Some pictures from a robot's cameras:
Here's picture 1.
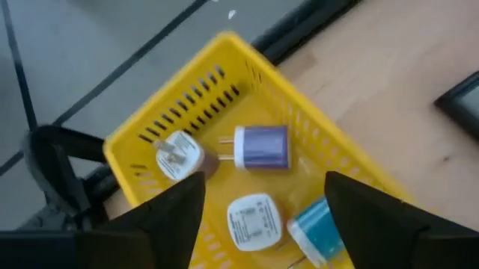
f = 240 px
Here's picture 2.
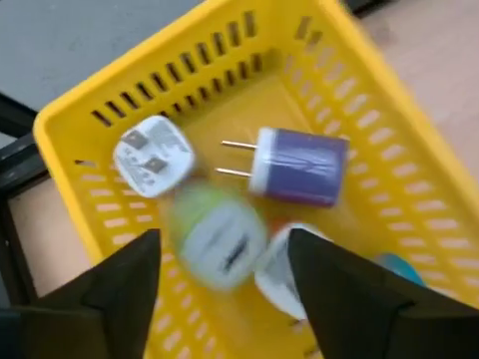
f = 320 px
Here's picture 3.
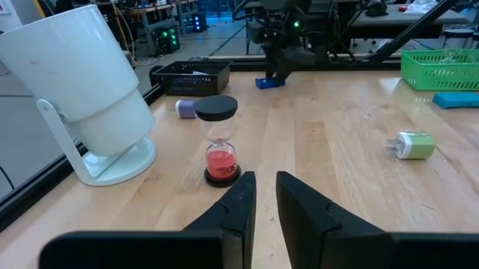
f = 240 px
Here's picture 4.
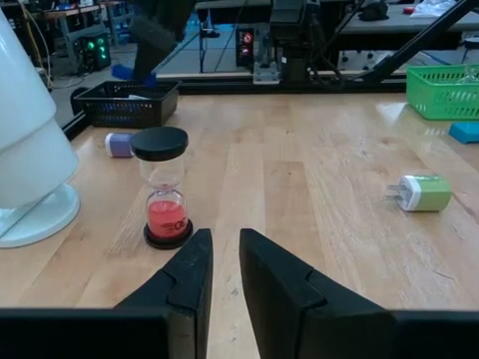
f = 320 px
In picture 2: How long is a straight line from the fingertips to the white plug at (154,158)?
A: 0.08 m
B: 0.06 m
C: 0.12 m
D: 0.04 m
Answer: D: 0.04 m
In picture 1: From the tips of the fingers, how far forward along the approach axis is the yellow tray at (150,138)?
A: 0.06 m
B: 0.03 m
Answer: A: 0.06 m
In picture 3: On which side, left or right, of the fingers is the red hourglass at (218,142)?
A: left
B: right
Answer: A: left
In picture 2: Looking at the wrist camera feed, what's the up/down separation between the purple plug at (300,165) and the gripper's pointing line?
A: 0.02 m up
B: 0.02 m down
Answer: A: 0.02 m up
